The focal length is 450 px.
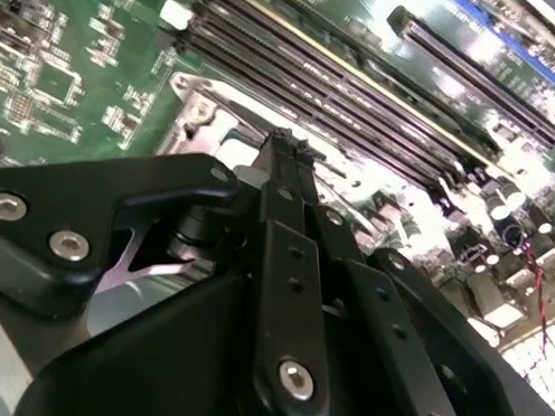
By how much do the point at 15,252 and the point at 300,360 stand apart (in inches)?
1.80

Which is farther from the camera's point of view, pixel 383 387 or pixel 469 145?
pixel 469 145

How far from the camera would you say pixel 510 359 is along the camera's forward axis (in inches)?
9.47

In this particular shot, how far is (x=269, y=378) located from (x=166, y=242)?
5.4cm

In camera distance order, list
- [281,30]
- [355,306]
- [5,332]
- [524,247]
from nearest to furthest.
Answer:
[5,332] < [355,306] < [281,30] < [524,247]

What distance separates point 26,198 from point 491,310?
0.233m

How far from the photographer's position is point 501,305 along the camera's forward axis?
23.6cm

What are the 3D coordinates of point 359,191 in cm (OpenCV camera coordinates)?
(4.0, -0.8, 21.9)

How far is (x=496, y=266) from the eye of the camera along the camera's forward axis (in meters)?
0.249

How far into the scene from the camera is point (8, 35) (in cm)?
15.2

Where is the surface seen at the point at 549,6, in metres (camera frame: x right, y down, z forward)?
(0.060, -0.045, 0.100)

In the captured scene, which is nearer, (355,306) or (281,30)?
(355,306)

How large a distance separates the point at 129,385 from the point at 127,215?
3.8cm

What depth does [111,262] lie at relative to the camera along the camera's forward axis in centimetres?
9.1

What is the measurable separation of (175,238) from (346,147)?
116 mm

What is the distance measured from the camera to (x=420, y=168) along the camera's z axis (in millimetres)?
212

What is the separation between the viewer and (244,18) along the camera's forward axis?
0.161m

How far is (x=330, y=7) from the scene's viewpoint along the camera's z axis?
6.46 inches

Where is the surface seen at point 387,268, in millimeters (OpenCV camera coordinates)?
(28, 15, 115)

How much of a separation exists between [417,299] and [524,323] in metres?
0.168

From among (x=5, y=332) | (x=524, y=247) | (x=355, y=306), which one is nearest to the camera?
(x=5, y=332)

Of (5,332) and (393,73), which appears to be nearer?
(5,332)

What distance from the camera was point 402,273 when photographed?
11.6 centimetres
